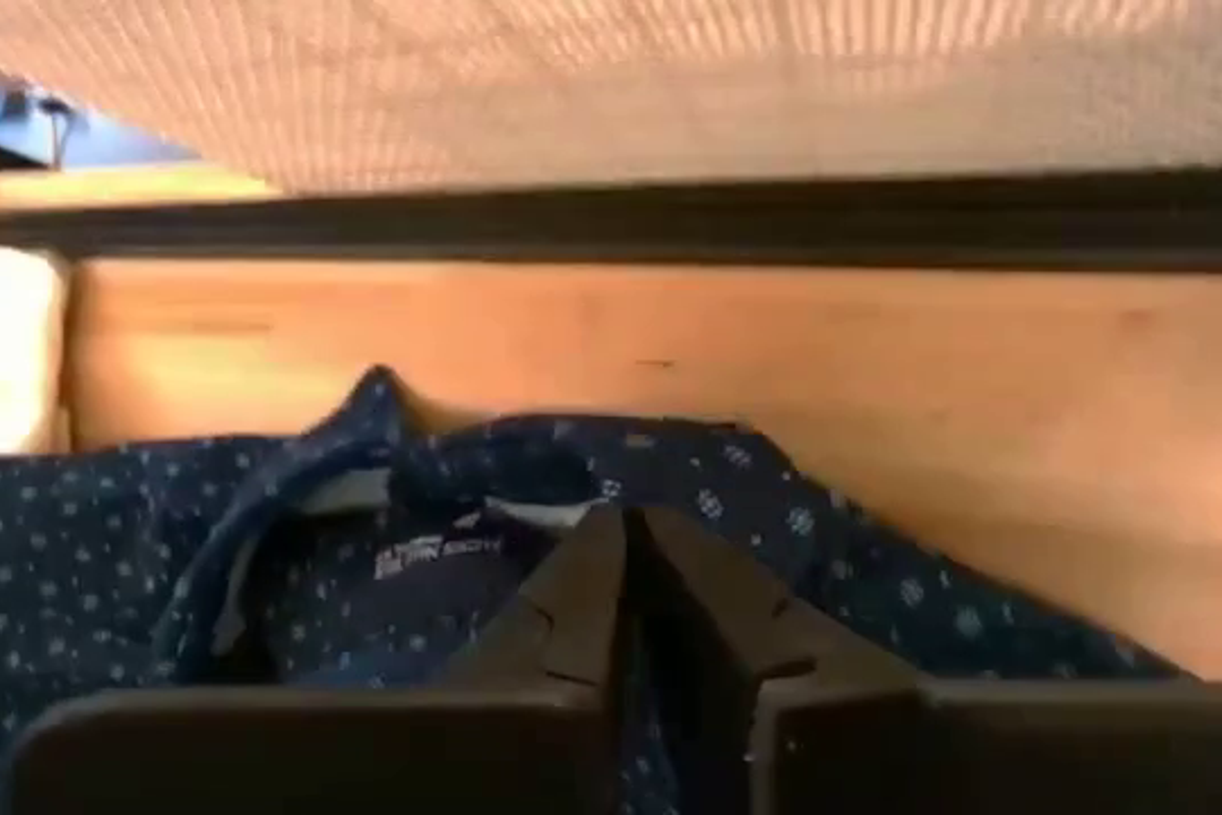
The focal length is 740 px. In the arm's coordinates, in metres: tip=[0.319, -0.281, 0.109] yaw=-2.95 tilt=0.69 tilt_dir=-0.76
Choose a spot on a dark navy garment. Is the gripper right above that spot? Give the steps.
Dark navy garment: at (48, 578)
Going straight down, the gripper lands at: (772, 542)
Gap right in the image: about -0.257 m
Gap up in the image: about -0.014 m
Image right, in the arm's axes = (cos(yaw), sin(yaw)) = (cos(-2.95), sin(-2.95)) = (-0.982, -0.190)
Image up, in the arm's axes = (-sin(yaw), cos(yaw)) = (0.190, -0.982)
Move = gap right * image right + gap up * image up = -0.257 * (-0.982, -0.190) + (-0.014) * (0.190, -0.982) = (0.250, 0.063) m
Target = tip + move = (0.319, -0.281) + (0.250, 0.063) = (0.569, -0.218) m
Length of the move = sqrt(0.250^2 + 0.063^2) = 0.258 m
Lined up (within 0.02 m)? 0.258 >= 0.02, so no
